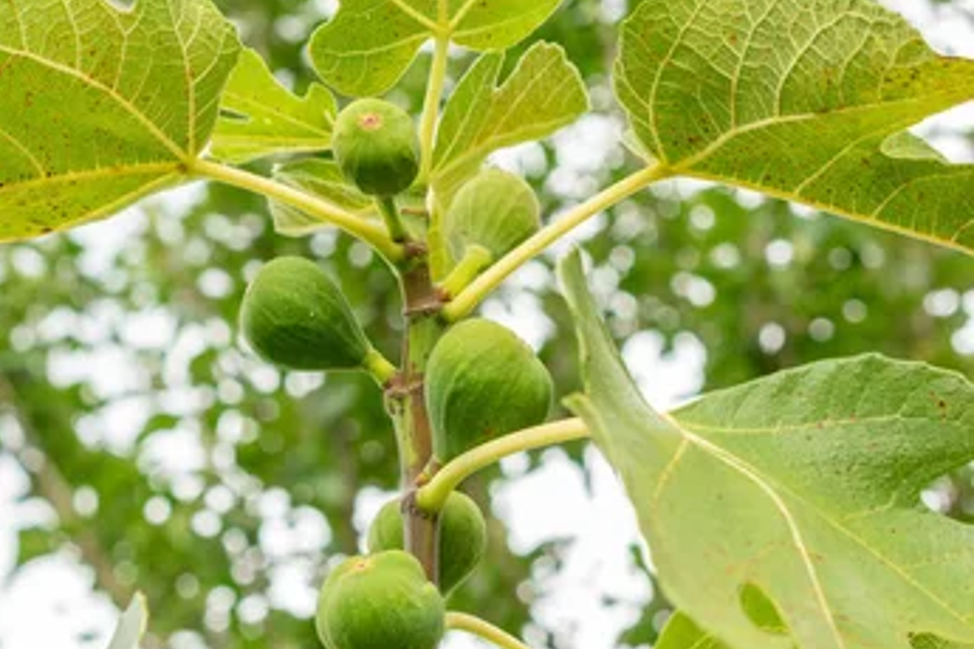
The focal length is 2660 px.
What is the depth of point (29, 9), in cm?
75.6
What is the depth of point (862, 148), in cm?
77.3
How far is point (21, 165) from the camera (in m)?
0.779
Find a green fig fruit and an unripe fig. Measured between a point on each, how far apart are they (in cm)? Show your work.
Green fig fruit: at (303, 320), depth ~ 80.1 cm
Unripe fig: at (382, 619), depth ~ 71.2 cm
Offset across the image ~ 8.3 cm
Depth offset = 80.1 - 71.2 = 8.9 cm
Distance = sqrt(offset across the image**2 + depth offset**2) = sqrt(8.3**2 + 8.9**2) = 12.2 cm
